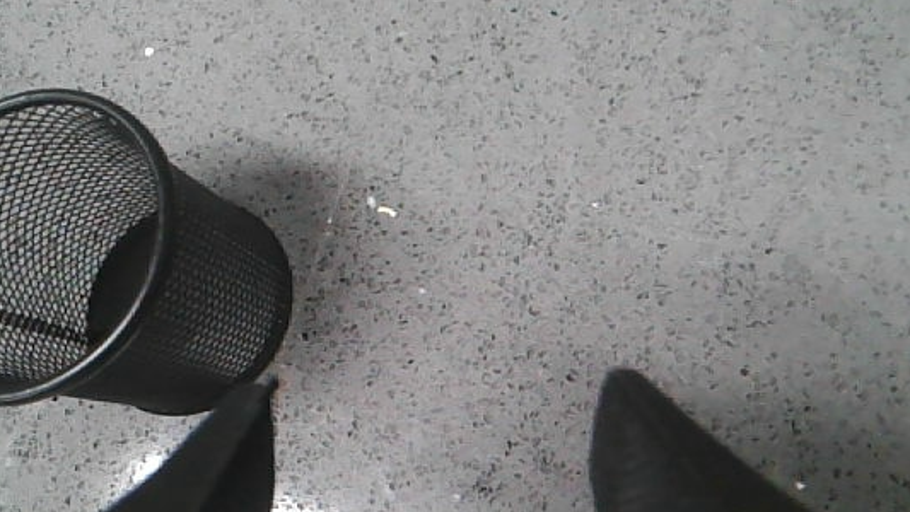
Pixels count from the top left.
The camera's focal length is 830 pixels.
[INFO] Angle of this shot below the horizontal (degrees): 72
